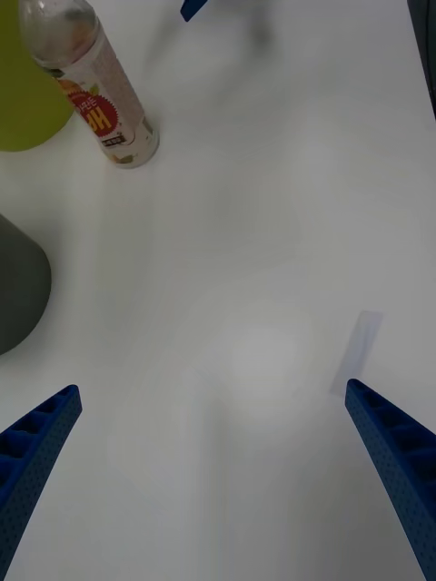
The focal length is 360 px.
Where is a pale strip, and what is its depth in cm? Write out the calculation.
Location: (358, 349)
Opposite edges: (339, 396), (373, 311)
Size in the image = √((373 − 339)² + (396 − 311)²) = 92 px
True size ≈ 8.3 cm
Distance from the camera = focal length × true size / size in the image = 360 × 8.3 / 92 = 32.5 cm
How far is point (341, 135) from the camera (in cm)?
38.6
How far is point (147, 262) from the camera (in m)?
0.386
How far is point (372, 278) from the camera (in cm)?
33.4
